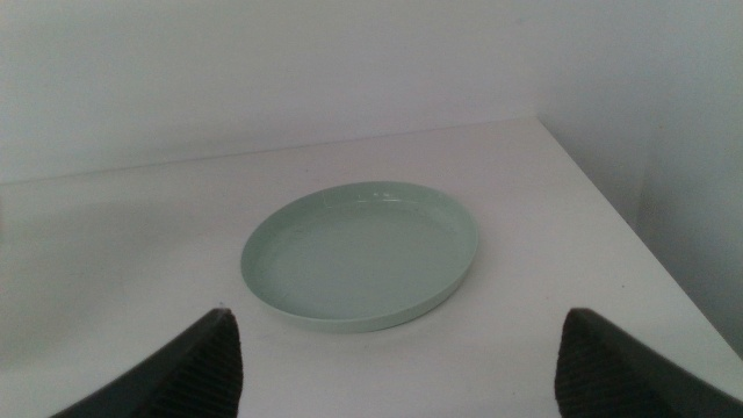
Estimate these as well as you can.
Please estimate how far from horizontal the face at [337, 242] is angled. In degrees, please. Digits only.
2
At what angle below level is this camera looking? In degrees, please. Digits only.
31
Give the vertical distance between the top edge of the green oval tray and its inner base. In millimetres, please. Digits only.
17
